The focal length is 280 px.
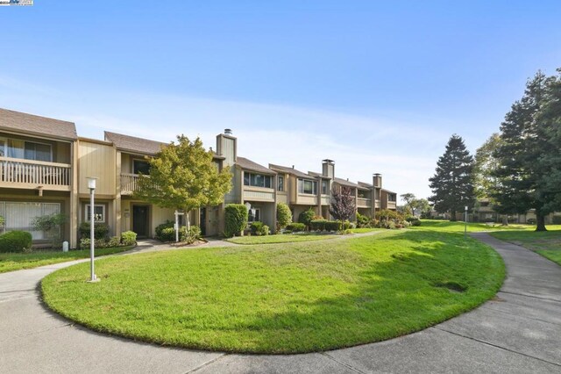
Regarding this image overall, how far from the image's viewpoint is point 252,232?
23641 mm

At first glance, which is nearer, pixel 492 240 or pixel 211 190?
pixel 211 190

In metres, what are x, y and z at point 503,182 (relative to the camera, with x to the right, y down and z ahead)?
(24.20, -0.52, 30.66)

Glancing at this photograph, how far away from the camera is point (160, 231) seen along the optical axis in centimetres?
1772

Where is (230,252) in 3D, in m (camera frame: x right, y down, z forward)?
(-1.83, 2.41, 10.45)

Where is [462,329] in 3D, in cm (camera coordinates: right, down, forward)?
(329, 257, 511)

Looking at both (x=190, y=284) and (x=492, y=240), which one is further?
(x=492, y=240)

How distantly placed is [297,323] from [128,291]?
14.0ft

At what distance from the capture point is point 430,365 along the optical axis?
3.83 m

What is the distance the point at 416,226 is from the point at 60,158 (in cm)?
3786

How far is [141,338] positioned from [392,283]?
6.15 metres

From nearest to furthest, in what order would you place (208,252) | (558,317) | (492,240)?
(558,317)
(208,252)
(492,240)

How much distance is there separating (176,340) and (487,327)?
18.0 ft

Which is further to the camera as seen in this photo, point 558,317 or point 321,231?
point 321,231

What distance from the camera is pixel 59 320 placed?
5.37 m

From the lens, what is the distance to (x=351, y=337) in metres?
4.50

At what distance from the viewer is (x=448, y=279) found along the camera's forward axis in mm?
8680

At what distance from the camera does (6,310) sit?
590cm

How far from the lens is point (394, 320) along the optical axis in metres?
5.20

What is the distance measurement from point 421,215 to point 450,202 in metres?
11.8

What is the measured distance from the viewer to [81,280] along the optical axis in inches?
306

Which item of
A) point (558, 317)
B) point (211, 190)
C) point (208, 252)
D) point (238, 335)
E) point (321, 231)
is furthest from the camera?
point (321, 231)

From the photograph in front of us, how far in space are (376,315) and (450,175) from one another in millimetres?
57879
